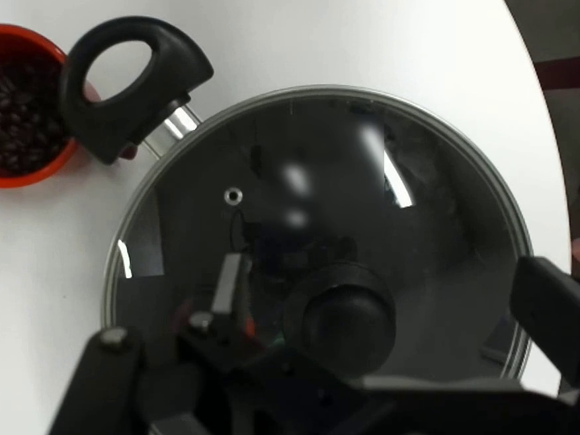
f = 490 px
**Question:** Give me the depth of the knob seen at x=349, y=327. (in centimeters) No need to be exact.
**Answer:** about 23 cm

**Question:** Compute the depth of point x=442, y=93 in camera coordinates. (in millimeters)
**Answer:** about 380 mm

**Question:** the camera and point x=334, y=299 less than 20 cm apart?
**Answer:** no

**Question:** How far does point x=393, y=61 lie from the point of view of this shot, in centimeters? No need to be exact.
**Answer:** about 37 cm

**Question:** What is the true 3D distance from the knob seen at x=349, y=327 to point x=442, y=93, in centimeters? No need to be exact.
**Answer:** about 23 cm

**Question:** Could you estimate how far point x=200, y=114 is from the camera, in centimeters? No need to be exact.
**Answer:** about 36 cm

